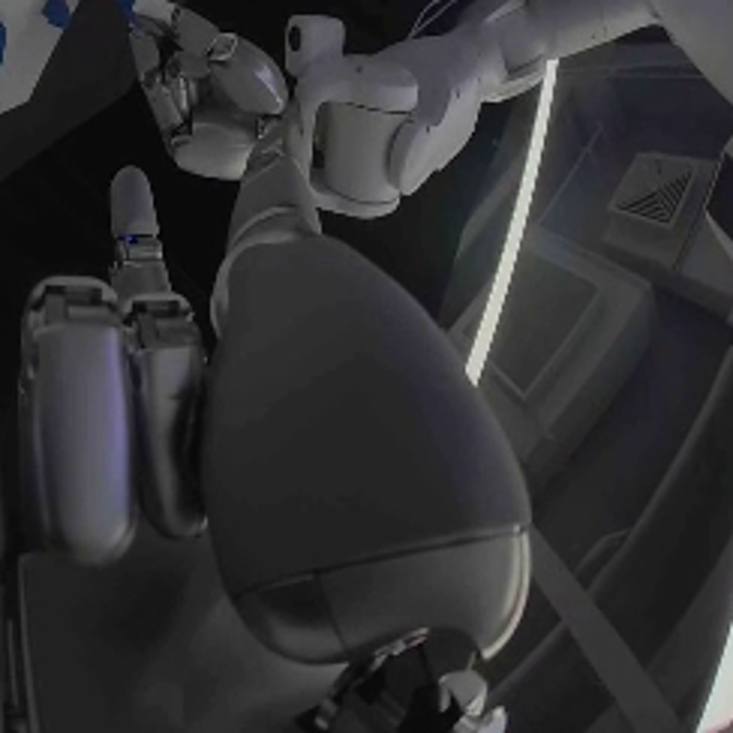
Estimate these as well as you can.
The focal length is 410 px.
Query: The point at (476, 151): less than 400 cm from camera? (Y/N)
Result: Y
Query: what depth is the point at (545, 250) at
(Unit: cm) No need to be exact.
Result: 258 cm
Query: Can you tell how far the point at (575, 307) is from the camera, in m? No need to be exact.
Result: 2.31 m
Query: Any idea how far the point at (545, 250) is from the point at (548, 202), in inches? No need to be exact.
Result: 12 in
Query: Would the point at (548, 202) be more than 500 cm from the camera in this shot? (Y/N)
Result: N
